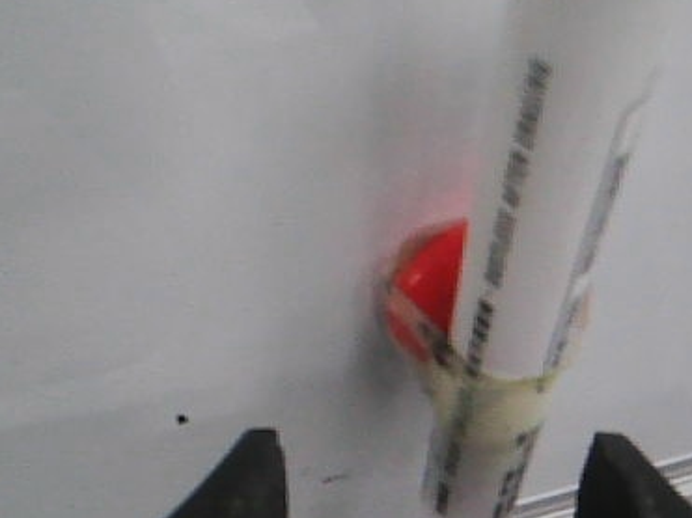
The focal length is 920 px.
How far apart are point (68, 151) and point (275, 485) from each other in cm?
4.3

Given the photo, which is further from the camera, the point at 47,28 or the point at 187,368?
the point at 187,368

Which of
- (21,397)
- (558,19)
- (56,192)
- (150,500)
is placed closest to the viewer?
(558,19)

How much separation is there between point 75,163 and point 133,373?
36 millimetres

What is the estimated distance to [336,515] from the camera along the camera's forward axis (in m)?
0.166

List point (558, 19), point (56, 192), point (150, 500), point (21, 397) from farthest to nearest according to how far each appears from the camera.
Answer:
point (150, 500)
point (21, 397)
point (56, 192)
point (558, 19)

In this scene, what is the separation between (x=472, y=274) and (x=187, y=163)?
3.6 centimetres

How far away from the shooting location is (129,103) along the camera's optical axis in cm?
9.9

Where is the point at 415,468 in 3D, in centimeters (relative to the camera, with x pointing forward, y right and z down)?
(16.2, 1.2, 3.7)

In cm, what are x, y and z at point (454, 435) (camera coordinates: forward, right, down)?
(12.9, 1.5, 2.5)

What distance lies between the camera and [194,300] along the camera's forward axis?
12.1 centimetres

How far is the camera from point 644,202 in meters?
0.129

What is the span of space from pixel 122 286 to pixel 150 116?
2.5 cm

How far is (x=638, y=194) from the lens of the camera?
127 millimetres

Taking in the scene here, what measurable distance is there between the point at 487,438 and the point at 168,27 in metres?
0.069

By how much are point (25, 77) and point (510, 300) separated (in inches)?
2.26

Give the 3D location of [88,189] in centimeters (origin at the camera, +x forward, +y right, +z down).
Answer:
(10.6, -2.8, -0.8)

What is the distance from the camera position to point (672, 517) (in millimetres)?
90

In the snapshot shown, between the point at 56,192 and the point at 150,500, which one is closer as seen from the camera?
the point at 56,192

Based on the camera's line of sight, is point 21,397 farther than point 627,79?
Yes

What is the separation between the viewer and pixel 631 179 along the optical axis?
12.5 cm

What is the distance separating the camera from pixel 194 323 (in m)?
0.124

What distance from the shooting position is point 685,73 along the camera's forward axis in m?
0.113
